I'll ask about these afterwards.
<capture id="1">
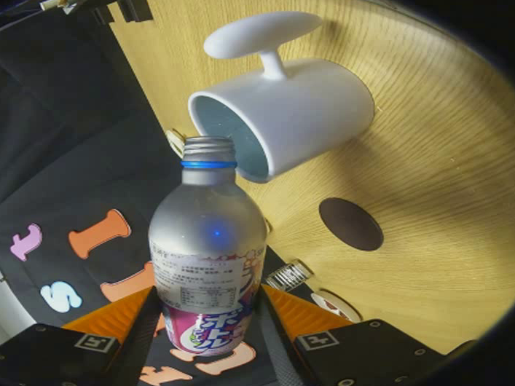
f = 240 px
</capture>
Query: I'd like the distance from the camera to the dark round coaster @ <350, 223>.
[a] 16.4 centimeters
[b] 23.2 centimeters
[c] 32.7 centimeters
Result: b
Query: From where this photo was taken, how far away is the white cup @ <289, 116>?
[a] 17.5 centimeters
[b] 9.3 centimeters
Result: b
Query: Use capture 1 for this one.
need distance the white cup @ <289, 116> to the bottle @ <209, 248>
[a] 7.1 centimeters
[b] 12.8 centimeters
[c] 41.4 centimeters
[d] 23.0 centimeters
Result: a
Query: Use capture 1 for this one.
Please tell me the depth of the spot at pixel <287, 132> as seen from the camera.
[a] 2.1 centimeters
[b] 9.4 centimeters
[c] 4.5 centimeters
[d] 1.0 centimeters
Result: b
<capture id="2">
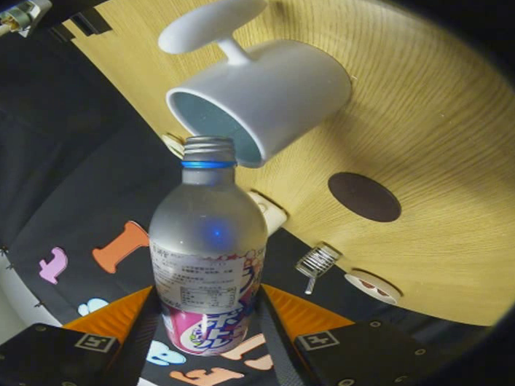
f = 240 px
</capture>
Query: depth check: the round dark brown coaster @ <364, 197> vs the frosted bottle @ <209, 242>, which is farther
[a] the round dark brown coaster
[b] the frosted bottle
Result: a
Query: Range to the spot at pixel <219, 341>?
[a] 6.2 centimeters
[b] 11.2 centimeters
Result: b
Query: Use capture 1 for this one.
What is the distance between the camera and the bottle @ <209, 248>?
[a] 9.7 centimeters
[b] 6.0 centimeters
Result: a
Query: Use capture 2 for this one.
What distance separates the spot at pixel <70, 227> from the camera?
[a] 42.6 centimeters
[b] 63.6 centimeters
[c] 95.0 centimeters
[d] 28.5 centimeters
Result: b
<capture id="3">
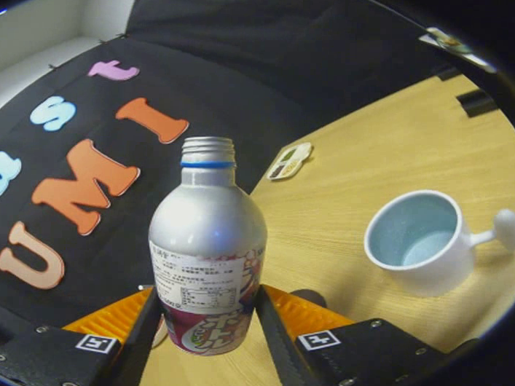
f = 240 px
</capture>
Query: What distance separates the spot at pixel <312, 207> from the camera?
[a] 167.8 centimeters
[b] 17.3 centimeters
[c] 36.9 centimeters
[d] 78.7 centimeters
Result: c
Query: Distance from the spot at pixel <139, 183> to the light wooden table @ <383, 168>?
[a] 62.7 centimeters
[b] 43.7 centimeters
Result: a
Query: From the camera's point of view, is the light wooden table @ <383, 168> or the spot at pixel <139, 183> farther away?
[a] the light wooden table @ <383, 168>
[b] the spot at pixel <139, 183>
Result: b
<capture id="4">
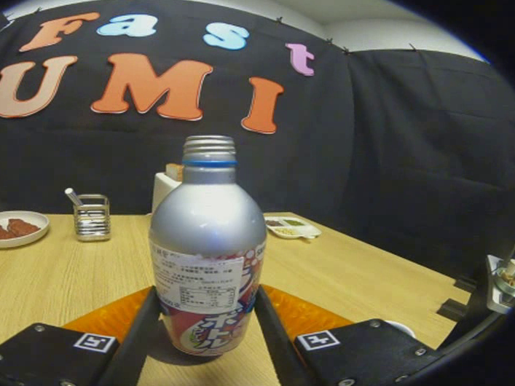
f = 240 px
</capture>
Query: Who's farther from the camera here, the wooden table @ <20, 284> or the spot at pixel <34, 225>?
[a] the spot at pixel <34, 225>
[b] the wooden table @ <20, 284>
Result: a
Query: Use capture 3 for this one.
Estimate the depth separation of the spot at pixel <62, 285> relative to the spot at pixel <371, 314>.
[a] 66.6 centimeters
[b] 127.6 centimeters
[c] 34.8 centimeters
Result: c
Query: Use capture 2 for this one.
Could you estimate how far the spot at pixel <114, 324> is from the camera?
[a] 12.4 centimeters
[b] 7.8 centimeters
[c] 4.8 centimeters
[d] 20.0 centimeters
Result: b
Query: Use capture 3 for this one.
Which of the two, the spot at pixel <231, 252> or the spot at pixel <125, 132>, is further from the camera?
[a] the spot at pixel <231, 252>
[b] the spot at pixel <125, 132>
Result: b
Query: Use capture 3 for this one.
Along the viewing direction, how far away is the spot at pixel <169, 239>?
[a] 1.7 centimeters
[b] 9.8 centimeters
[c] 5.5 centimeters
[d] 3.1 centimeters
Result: b
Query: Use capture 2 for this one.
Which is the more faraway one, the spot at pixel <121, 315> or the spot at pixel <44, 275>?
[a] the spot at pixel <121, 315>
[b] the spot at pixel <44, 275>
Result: b
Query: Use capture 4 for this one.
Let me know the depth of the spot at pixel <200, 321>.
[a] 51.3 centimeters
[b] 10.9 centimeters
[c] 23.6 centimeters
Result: b
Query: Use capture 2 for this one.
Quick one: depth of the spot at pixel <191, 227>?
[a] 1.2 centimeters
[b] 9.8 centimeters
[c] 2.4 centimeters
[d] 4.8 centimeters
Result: b
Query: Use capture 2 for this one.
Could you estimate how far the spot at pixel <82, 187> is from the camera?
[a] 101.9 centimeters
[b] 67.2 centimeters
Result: b
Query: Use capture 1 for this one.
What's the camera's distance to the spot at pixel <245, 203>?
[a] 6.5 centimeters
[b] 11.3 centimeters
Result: b
